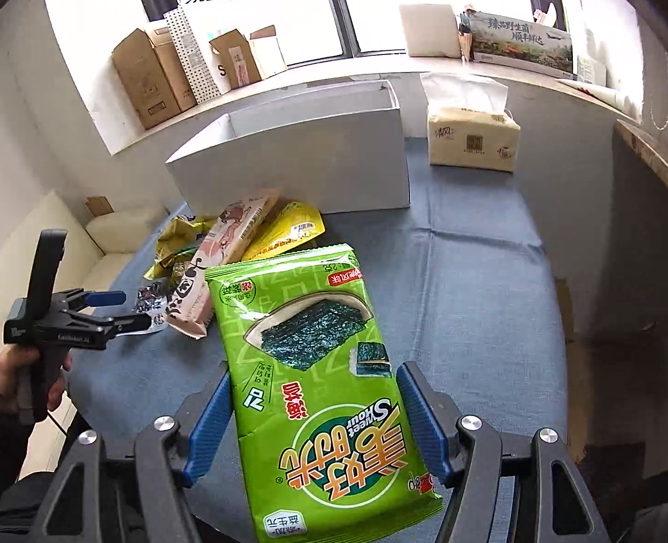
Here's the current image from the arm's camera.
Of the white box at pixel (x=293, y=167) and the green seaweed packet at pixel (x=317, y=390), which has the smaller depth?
the green seaweed packet

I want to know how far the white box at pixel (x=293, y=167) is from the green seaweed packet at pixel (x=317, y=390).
26 centimetres

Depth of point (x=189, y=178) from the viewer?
32 centimetres

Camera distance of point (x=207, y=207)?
35 centimetres

